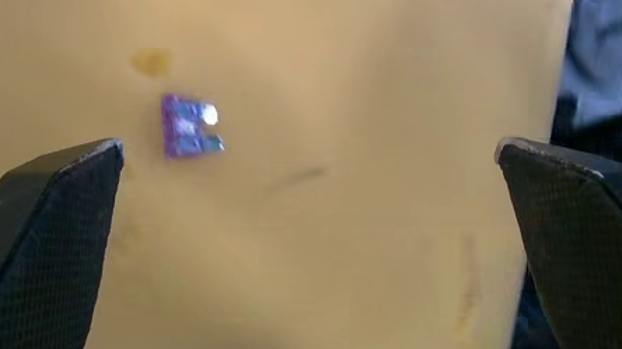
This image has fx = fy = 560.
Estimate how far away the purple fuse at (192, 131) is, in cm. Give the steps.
Real size ≈ 1.7 cm
Endpoints: (190, 98), (194, 157)
Size in pixels = √((194 − 190)² + (157 − 98)²) = 59 px
Depth = focal length × real size / size in pixels = 560 × 1.7 / 59 = 16.1 cm
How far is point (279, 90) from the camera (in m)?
0.188
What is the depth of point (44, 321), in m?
0.068
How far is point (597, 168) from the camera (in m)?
0.077
